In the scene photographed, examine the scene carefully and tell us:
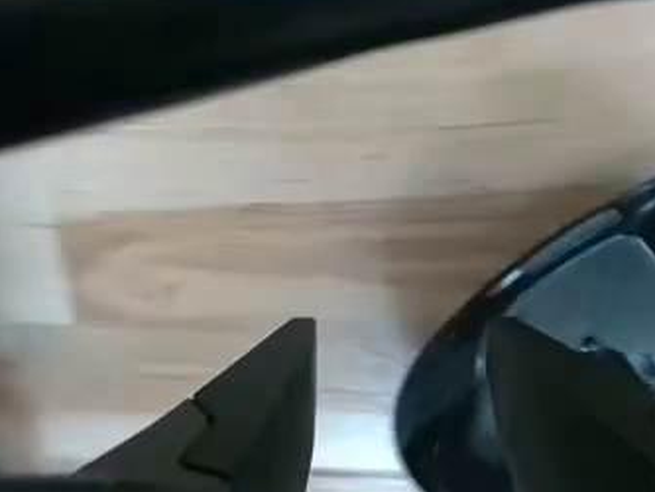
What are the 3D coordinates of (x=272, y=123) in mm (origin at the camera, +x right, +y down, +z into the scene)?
(-10, -24, 123)

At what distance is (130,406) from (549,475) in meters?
0.11

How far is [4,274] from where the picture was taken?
0.473ft

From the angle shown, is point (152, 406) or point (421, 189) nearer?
point (421, 189)

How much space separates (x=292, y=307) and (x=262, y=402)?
0.07m

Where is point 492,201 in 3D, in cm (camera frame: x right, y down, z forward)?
(3.4, -0.9, 13.0)

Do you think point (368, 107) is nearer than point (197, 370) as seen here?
Yes

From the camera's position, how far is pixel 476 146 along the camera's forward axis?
12.4 centimetres

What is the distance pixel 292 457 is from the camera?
0.275 feet

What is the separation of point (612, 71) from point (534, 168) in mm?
23

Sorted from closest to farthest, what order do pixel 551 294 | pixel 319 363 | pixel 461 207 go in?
pixel 551 294 < pixel 461 207 < pixel 319 363

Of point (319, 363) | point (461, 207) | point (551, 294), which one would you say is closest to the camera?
point (551, 294)

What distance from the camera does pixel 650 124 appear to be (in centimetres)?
12.0

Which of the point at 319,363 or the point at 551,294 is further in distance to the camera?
the point at 319,363

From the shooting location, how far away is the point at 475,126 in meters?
0.12

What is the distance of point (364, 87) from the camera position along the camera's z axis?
0.12 m

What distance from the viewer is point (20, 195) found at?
0.13 metres

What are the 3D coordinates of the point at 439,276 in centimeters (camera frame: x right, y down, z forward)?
(2.5, 0.7, 14.0)

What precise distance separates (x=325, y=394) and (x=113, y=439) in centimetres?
5.9

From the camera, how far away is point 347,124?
123 millimetres

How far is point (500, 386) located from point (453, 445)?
1.25 inches

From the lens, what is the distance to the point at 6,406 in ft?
0.54

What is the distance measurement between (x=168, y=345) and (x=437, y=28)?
0.305 feet
